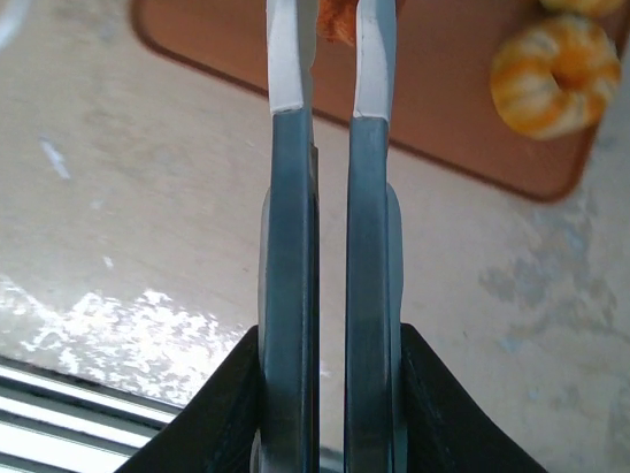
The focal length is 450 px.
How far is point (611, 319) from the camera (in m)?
0.383
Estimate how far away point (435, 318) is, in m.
0.366
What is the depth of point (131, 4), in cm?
33.8
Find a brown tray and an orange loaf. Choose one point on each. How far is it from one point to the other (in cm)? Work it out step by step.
Brown tray: pixel (199, 1), depth ~ 34.3 cm
Orange loaf: pixel (556, 75), depth ~ 33.5 cm
Gap across the image ~ 27.6 cm
Depth gap = 34.3 - 33.5 = 0.8 cm
Distance = sqrt(gap across the image**2 + depth gap**2) = sqrt(27.6**2 + 0.8**2) = 27.6 cm
